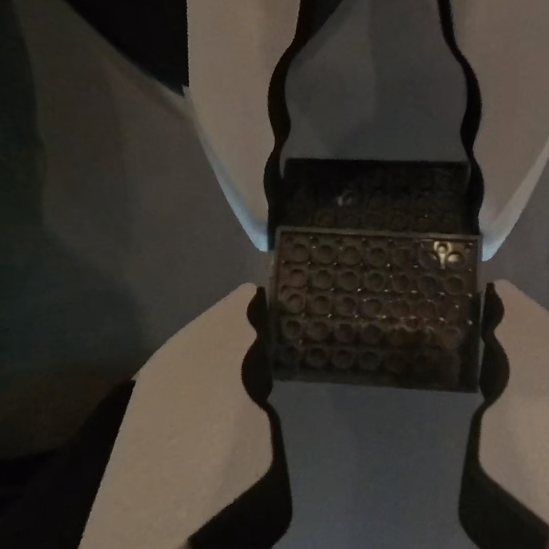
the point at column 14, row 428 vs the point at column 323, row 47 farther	point at column 14, row 428
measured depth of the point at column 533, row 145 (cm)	11.4
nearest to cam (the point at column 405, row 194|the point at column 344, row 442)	point at column 405, row 194
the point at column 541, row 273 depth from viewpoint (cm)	21.7
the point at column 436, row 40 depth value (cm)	21.9
